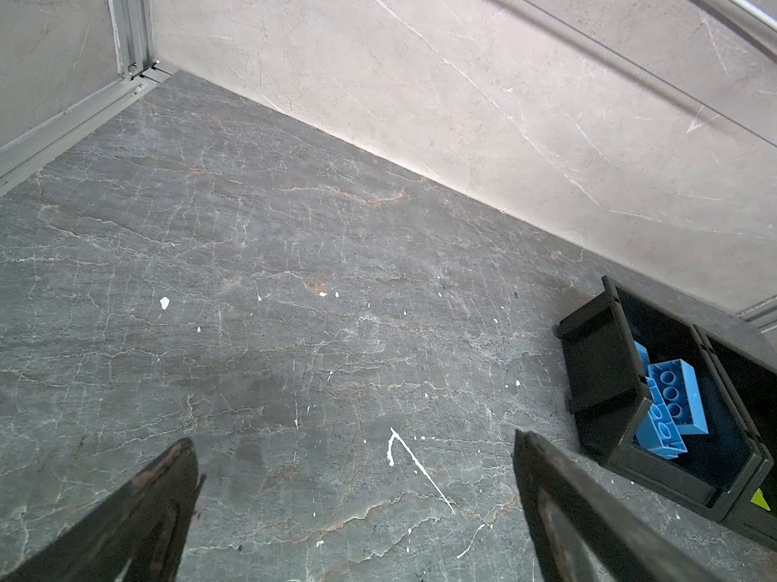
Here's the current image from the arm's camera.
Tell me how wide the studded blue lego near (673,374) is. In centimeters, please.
3.3 centimeters
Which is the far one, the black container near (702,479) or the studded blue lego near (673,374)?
The studded blue lego
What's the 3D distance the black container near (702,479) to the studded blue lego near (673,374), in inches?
3.4 inches
